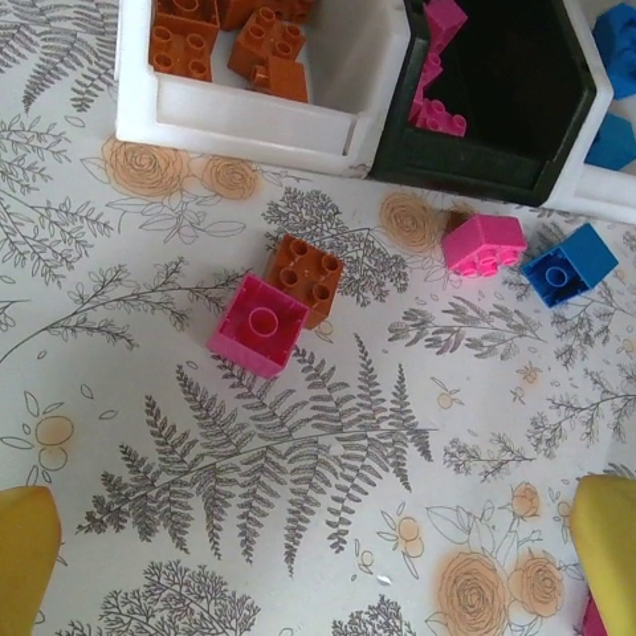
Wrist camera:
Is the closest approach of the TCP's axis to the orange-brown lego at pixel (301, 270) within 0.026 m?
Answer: yes
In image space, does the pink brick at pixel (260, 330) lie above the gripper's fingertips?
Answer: yes
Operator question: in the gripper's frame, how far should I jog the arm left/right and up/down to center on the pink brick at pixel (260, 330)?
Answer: 0.020 m to the left, then 0.027 m down
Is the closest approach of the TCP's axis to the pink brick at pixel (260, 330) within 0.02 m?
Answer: no
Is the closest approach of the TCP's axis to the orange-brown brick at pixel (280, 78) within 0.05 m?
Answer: no
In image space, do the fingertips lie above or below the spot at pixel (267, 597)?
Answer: above
